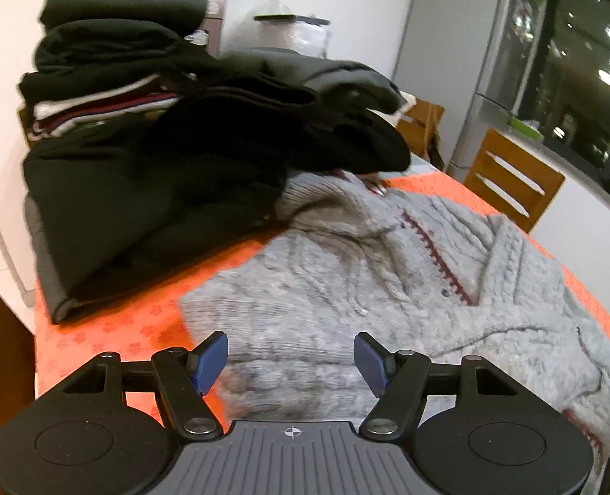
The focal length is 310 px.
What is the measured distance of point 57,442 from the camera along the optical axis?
38mm

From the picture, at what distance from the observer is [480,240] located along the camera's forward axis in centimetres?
41.5

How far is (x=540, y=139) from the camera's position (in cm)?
136.5

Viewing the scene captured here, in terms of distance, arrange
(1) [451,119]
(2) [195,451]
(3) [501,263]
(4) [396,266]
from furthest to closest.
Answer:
(1) [451,119], (3) [501,263], (4) [396,266], (2) [195,451]

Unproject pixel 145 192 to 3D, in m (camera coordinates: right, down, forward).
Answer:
(-0.139, -0.050, 0.242)

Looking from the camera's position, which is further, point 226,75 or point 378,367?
point 226,75

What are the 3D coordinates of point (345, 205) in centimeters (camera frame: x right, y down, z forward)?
(3.9, -4.1, 29.6)

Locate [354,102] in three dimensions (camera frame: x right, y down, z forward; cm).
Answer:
(5.8, -16.9, 32.7)

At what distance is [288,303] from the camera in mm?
212

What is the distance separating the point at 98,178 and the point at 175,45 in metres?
0.201

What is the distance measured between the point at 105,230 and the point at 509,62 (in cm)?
174.6

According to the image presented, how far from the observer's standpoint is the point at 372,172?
1.524ft

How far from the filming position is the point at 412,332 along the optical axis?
22.6 centimetres

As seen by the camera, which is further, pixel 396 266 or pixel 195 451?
pixel 396 266

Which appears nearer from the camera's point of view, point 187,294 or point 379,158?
point 187,294

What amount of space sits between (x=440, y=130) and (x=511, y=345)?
141.3 cm

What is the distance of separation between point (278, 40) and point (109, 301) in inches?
30.46

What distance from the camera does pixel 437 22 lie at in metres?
1.124

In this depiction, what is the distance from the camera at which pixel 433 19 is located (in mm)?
1129

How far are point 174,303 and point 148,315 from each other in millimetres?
26

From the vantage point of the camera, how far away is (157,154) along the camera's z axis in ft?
0.891

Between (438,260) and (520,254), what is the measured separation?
0.187m

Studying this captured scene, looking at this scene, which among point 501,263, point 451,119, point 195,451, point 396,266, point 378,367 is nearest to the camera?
point 195,451
